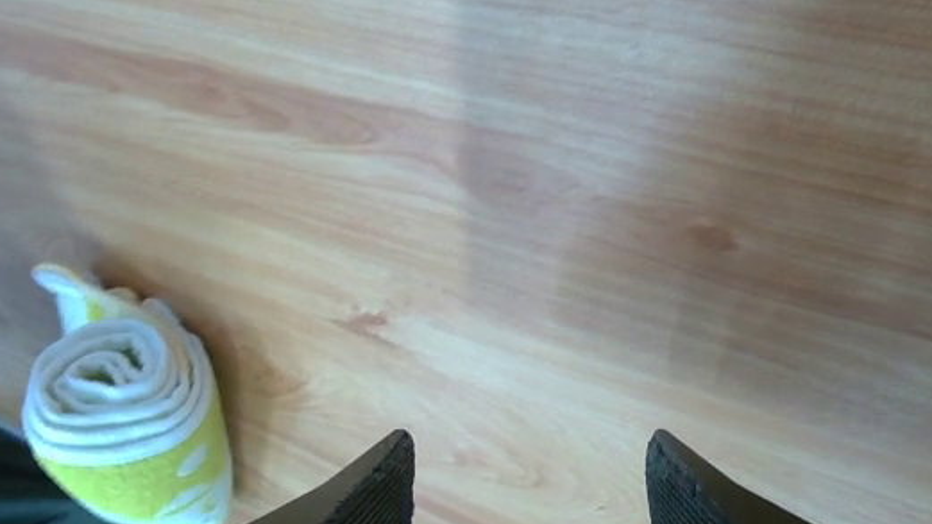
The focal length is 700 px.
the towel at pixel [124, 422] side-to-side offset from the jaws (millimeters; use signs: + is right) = -142
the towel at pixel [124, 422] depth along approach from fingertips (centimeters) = 5.5
